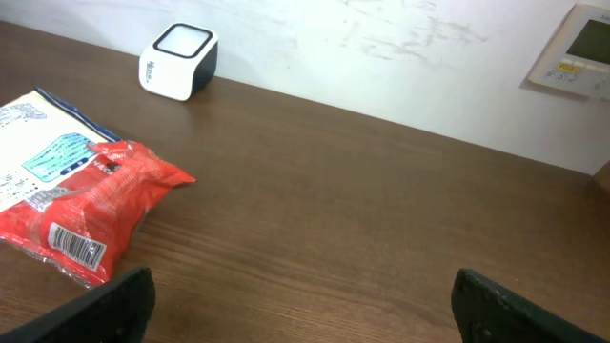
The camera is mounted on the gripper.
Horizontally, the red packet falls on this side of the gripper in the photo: left
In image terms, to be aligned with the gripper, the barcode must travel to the right.
